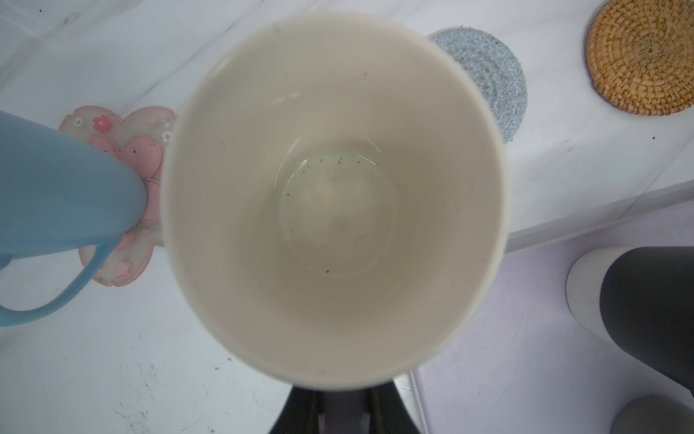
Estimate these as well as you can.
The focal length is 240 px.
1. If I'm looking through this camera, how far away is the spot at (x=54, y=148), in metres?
0.145 metres
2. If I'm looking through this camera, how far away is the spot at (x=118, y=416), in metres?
0.212 metres
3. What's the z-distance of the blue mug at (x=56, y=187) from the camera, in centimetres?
14.1 centimetres
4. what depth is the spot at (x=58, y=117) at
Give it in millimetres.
227 millimetres
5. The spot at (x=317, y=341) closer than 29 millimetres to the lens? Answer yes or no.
no
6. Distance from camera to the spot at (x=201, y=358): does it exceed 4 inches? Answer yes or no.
yes
